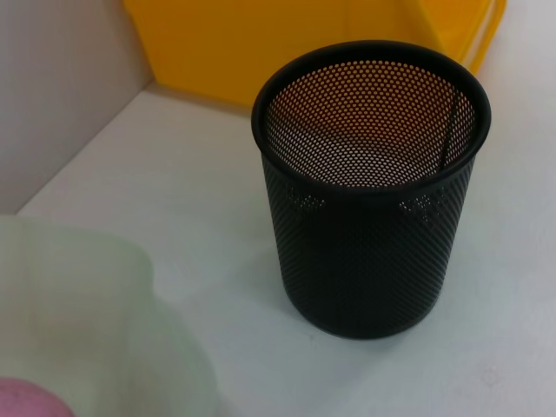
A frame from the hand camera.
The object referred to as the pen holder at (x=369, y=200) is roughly 12.7 centimetres long.
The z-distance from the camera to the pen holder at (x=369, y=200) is 16.7 centimetres.
